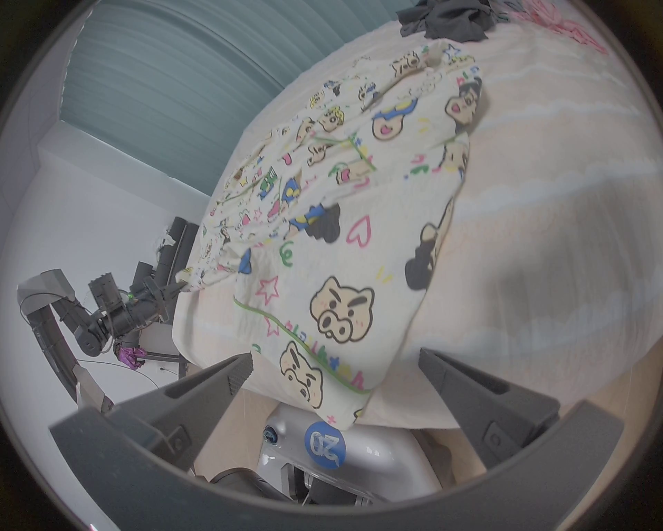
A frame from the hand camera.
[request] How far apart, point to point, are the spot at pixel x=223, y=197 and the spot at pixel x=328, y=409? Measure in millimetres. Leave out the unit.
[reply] 514
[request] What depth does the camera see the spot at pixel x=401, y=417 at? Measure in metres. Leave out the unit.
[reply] 0.077
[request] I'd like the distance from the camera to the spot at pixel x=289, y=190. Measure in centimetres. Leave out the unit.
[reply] 19.8
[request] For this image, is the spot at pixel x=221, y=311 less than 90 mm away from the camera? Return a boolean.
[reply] false
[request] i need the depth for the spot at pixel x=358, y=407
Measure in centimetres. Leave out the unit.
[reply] 8.3
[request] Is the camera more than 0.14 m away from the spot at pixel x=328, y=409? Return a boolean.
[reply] false
